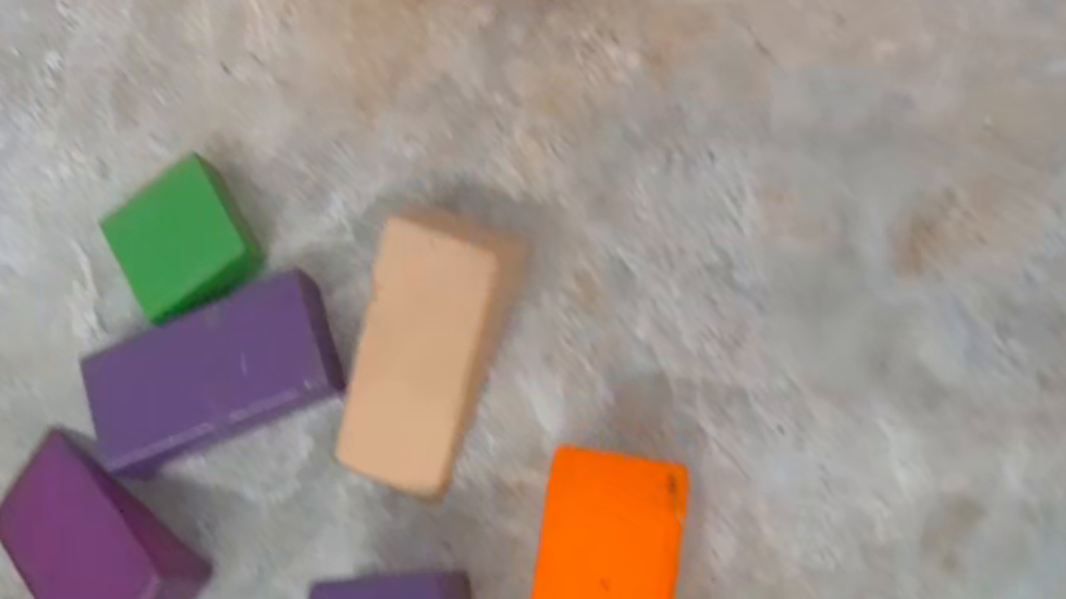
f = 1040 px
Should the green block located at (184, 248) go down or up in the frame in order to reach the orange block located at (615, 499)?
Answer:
down
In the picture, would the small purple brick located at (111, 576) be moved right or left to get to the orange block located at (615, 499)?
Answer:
right
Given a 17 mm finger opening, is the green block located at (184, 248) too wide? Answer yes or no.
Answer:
yes
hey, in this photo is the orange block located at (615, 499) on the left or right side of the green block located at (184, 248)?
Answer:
right
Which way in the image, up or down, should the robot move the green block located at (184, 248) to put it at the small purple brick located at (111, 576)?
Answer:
down
